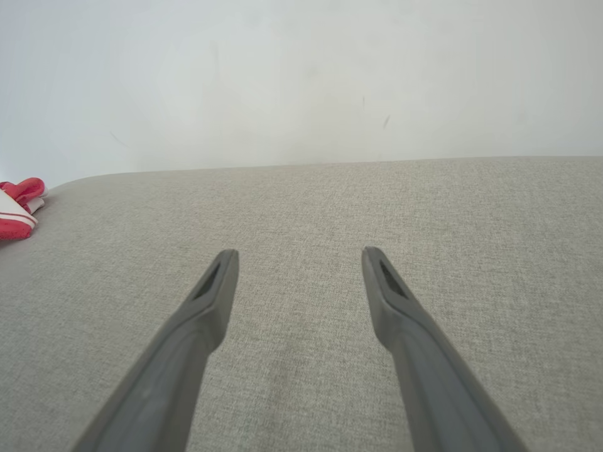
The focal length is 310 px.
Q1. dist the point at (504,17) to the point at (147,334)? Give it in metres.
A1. 0.498

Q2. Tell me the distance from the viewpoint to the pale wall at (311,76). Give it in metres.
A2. 0.485

